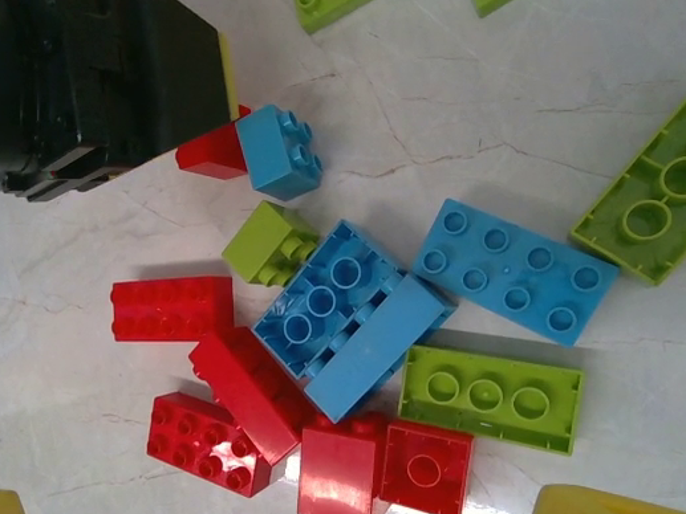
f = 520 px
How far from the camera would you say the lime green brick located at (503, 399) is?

20.1 centimeters

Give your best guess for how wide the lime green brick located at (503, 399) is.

3.0 centimeters

